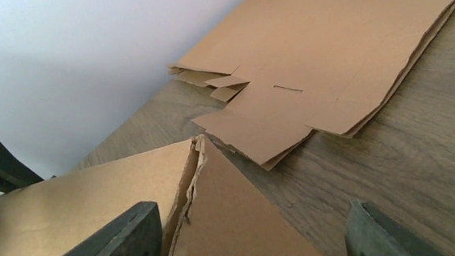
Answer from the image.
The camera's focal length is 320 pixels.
Prompt: Gripper needs to face the paper box at (230, 249). What's the shift across and up/down?
Response: 0.8 cm to the left, then 2.0 cm down

Prompt: Report the distance the paper box at (230, 249) lies ahead of the fingertips along the gripper's heading.
Response: ~0.7 cm

